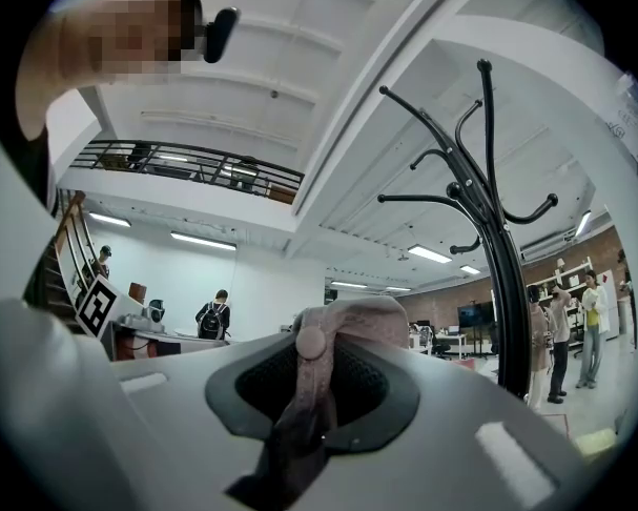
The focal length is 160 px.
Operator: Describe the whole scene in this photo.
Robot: This is a wide, fisheye view of a bright indoor workspace with white walls, ceiling lights and an upper level with a dark railing. A cap rests on a pale surface in the foreground, with a black stand with curved arms rising to the right. Several people are standing around the room, and part of another person is close to the camera at the top left.
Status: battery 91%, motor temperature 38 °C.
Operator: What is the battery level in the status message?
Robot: 91%
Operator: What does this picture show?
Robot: It shows a fisheye view of a large indoor workspace, with a cap and a black coat stand near the camera and people in the background.
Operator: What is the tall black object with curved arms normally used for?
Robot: Hanging coats and hats
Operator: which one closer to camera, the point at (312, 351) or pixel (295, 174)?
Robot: point at (312, 351)
